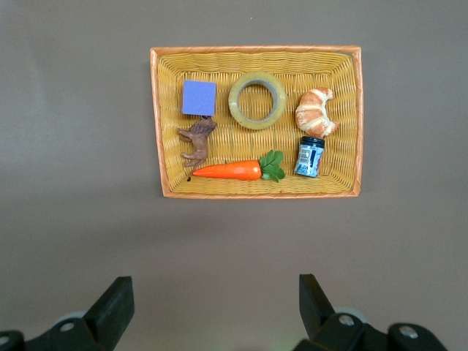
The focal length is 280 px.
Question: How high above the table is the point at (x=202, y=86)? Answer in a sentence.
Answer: Its height is 6cm.

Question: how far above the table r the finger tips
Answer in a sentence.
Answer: I'd estimate 45cm.

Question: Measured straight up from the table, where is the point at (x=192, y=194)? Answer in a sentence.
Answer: It's 5cm up.

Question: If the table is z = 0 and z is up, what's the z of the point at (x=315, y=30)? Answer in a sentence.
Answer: It's 0cm up.

